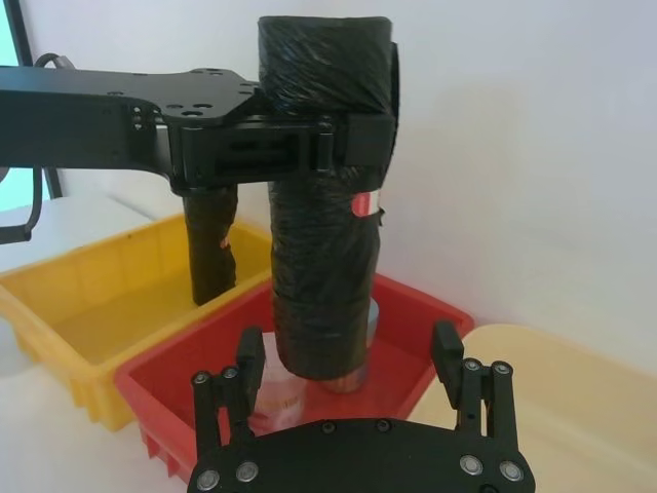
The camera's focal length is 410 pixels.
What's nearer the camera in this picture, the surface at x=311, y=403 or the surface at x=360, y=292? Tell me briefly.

The surface at x=360, y=292 is closer.

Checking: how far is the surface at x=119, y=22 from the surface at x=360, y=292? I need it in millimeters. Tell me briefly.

Just about 562 millimetres.

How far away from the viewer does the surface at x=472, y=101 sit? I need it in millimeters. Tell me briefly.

I'd say 319 millimetres.

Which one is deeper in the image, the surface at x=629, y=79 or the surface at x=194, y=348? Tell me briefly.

The more distant is the surface at x=194, y=348.

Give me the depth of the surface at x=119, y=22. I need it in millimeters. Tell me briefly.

Roughly 533 millimetres.

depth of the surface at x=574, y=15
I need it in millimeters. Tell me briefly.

259 millimetres.

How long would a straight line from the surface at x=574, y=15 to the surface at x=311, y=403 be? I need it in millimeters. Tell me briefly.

My estimate is 342 millimetres.

